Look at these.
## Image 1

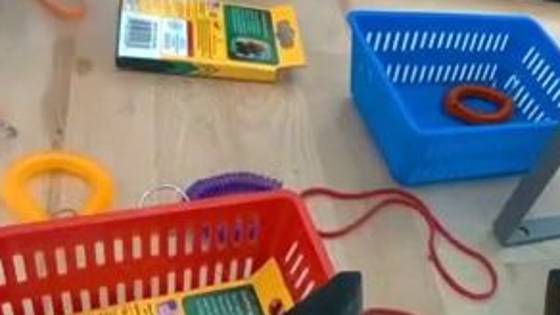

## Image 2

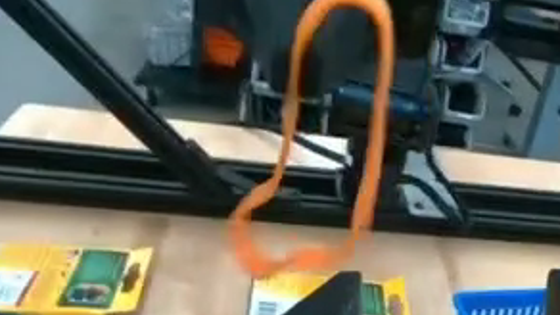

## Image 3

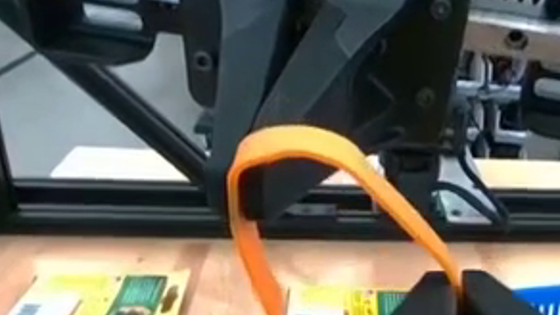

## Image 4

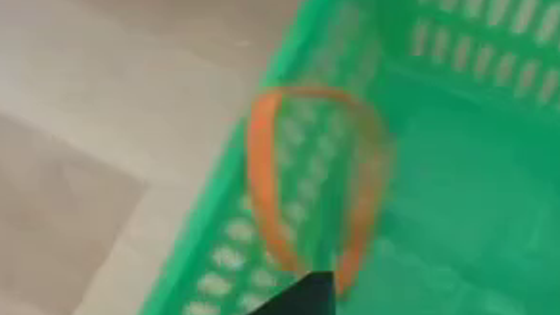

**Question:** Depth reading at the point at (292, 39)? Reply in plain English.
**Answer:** Approximately 15.3 cm.

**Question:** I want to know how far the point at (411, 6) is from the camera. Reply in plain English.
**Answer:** About 18.0 cm from the camera.

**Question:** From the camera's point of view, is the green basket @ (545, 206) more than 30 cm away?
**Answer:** no

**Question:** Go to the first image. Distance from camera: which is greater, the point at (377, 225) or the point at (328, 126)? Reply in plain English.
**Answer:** I'd go with the point at (328, 126).

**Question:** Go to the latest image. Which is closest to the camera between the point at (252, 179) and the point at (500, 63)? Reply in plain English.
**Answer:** The point at (252, 179), I think.

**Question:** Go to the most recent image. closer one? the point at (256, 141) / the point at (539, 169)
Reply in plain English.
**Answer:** Pretty sure it's the point at (256, 141).

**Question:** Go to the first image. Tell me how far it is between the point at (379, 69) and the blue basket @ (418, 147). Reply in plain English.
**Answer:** It's about 5.3 cm.

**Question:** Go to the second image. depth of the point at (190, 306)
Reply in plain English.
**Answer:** Maybe 45.7 cm.

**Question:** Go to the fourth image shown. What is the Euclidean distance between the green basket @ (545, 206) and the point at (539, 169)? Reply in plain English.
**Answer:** I get 1.2 cm.

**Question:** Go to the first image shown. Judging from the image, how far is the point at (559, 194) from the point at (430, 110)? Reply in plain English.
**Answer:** About 10.7 cm apart.

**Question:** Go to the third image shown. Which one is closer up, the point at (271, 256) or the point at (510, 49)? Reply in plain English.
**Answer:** I'd say the point at (510, 49).

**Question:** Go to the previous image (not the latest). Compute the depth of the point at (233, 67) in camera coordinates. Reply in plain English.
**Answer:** 12.9 cm, roughly.

